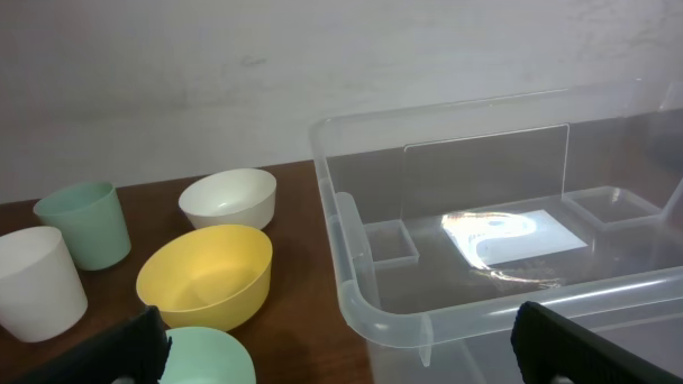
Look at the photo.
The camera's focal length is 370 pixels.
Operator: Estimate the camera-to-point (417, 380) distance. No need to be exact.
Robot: About 0.26 metres.
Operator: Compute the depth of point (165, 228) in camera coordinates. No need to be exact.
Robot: Somewhere near 0.49 metres.
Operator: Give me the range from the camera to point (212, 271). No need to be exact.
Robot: I'd estimate 0.38 metres.
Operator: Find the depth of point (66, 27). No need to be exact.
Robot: It's 0.51 metres away.
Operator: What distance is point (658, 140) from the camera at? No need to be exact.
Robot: It's about 0.39 metres away.
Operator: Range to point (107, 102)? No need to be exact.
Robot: I'd say 0.56 metres.
